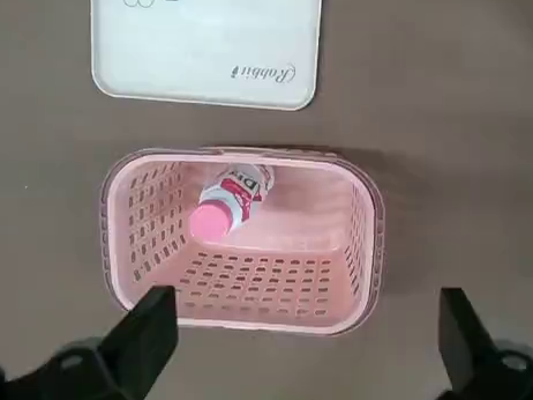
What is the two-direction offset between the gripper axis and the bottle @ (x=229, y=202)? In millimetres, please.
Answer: Left 103 millimetres, down 42 millimetres.
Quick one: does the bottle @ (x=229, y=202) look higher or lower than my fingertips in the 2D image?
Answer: Higher.
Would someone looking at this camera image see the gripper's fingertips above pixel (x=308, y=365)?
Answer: Yes.
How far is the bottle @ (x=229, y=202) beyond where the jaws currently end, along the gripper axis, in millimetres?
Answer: 293 millimetres.
